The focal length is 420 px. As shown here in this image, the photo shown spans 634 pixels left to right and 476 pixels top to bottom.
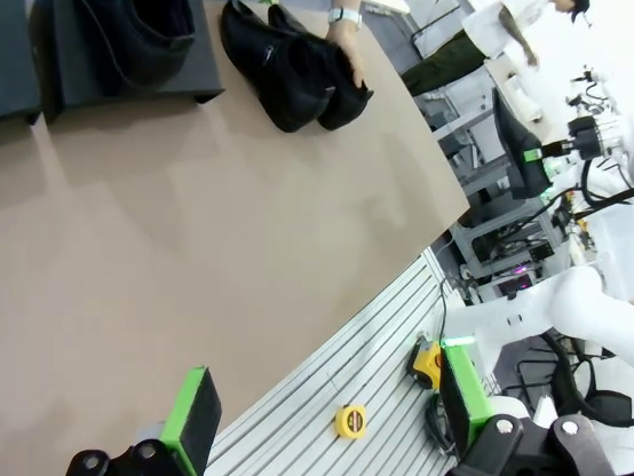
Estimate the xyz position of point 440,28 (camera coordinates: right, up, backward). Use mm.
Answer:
(1262, 2183, -3819)

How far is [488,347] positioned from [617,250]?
206.2 centimetres

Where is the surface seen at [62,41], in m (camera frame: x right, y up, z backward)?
(-0.263, 0.204, -0.340)

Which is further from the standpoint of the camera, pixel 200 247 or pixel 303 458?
pixel 303 458

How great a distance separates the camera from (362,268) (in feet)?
2.166

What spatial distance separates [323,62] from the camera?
0.642m

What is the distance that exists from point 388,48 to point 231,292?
11.425 feet

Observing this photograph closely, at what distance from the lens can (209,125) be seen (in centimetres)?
55.1

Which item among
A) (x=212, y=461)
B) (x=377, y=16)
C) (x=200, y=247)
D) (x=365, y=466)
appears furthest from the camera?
(x=377, y=16)

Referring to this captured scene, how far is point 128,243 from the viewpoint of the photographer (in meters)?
0.415

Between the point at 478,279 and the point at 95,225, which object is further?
the point at 478,279

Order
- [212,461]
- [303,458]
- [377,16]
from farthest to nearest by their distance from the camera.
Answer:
[377,16]
[303,458]
[212,461]

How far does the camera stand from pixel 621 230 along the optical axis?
2.274 metres

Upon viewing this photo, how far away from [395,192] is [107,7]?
619 mm

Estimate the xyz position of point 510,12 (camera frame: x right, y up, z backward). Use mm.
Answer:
(1300, 1538, -2316)

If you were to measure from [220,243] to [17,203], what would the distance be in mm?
243

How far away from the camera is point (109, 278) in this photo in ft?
1.265

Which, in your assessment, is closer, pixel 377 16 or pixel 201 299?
pixel 201 299

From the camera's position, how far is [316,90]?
59.9cm

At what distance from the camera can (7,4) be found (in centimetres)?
28.7

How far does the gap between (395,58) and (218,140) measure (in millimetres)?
3320

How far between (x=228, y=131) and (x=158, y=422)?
1.288ft

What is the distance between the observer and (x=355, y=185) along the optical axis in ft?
2.387
